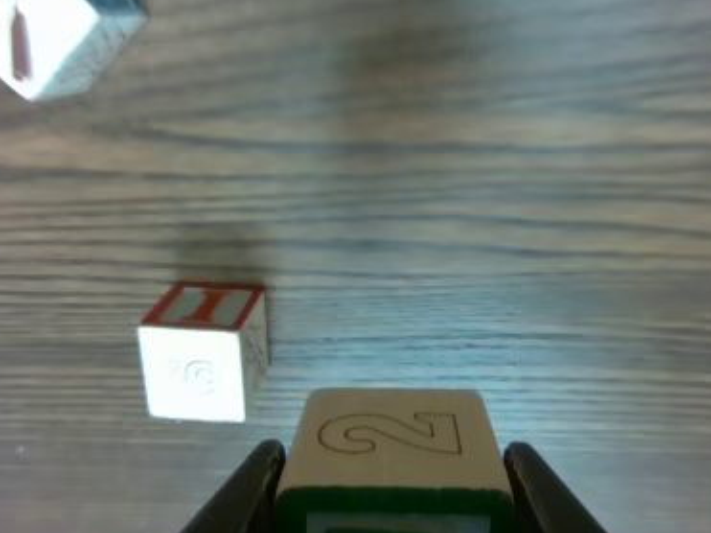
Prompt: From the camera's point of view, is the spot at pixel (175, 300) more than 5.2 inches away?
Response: yes

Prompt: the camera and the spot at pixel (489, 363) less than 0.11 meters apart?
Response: no

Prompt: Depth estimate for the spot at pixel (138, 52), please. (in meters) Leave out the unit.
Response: 0.180

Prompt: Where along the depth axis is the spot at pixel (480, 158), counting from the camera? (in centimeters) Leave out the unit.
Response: 18.0

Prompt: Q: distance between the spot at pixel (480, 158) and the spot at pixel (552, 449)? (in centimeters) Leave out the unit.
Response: 10.8

